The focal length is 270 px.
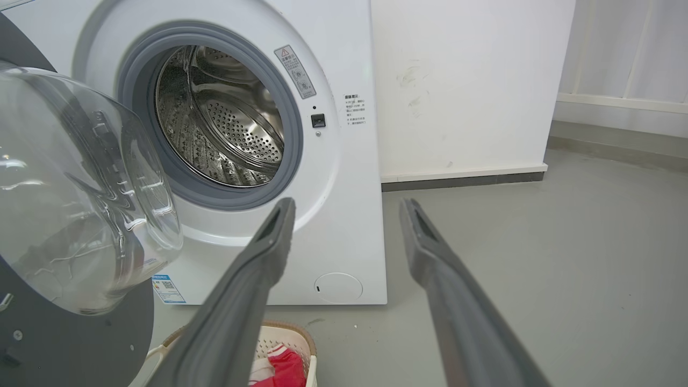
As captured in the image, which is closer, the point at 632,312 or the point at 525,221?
the point at 632,312

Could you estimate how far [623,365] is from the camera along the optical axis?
483 millimetres

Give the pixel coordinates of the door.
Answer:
(80, 188)

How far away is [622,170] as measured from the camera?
1.09 metres

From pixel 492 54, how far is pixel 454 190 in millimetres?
515

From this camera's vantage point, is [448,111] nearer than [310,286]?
No

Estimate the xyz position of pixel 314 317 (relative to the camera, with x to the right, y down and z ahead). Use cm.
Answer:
(-6.8, 31.9, 67.6)

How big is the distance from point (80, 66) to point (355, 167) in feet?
1.65

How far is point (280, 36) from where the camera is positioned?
1.289 ft

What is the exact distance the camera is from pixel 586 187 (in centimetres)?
101.6

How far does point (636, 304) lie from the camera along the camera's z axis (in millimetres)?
585

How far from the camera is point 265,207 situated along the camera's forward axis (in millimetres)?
552

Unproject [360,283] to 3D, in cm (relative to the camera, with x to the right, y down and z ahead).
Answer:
(4.5, 21.3, 61.7)

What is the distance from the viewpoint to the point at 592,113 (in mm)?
1322

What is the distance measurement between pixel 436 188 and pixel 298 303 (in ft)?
2.47

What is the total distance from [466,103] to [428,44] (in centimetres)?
25.0

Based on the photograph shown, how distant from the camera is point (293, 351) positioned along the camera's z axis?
0.51 meters

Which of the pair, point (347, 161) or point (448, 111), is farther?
point (448, 111)
